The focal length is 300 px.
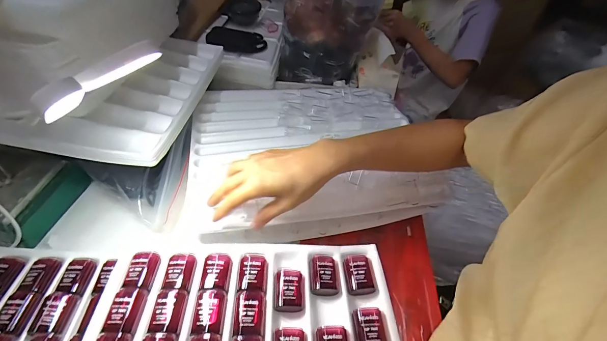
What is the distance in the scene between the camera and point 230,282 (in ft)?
1.093

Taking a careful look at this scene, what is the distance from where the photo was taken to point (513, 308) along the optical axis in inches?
10.99

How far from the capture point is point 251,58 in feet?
2.083

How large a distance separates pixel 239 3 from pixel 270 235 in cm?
57.8

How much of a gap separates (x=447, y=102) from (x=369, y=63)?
56.2 centimetres

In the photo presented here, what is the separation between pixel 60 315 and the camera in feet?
1.086

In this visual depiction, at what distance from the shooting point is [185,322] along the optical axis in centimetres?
29.9

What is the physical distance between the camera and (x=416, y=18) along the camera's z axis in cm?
105.4

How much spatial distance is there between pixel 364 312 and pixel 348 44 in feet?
1.679

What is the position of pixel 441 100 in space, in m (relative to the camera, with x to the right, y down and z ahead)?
(0.506, -0.256, 1.088)

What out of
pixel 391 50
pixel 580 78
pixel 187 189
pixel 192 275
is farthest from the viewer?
pixel 391 50

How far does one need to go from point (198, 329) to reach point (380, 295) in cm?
19.6

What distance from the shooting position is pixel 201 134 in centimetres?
49.8

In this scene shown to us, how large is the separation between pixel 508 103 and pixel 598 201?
4.168ft

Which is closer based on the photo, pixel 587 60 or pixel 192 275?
pixel 192 275

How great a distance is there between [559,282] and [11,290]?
0.543 metres

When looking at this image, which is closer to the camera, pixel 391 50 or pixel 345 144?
pixel 345 144

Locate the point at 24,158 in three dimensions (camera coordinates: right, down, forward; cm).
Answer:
(-39.3, -1.8, 41.9)

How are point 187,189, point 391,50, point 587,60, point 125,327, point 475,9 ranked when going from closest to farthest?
point 125,327 < point 187,189 < point 391,50 < point 475,9 < point 587,60

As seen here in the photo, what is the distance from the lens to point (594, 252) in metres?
0.211

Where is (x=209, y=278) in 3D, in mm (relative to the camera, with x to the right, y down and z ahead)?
(-103, 118, 325)

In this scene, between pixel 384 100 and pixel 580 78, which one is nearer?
pixel 580 78

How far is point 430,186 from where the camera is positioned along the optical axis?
44.5 centimetres
